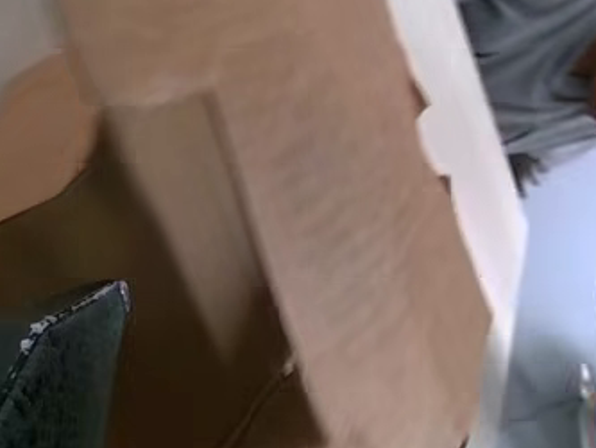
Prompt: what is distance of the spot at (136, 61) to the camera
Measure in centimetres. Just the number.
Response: 10

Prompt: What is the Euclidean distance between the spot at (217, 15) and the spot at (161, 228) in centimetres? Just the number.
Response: 4

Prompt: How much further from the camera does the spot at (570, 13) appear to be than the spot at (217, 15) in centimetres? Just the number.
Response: 83

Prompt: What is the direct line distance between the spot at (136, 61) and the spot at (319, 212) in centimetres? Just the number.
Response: 5

